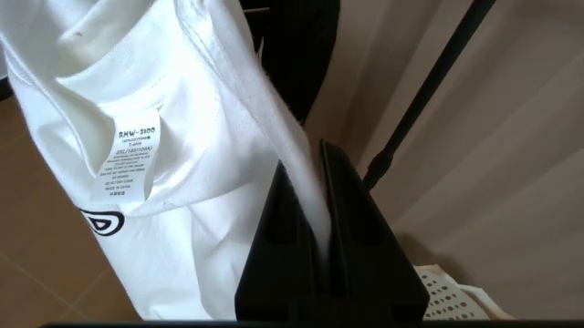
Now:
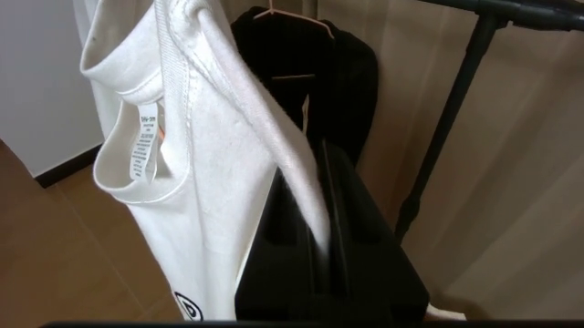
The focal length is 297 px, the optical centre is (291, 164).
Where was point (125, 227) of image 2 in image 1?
[14, 209]
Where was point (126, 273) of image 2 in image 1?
[29, 265]
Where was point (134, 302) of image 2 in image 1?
[48, 297]
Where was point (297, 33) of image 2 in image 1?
out of view
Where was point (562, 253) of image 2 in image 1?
[487, 188]
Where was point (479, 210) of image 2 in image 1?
[420, 154]
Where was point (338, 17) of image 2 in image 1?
out of view
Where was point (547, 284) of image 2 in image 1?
[470, 214]
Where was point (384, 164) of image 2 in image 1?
[327, 113]
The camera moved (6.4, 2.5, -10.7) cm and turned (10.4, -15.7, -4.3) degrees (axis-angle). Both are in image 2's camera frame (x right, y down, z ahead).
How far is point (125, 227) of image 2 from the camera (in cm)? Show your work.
In image 1: (14, 209)
Lens distortion: too large to triangulate
Depth by eye: about 152.9 cm
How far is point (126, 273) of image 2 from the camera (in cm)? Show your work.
In image 1: (29, 265)
Lens distortion: too large to triangulate
Depth by eye: about 133.9 cm
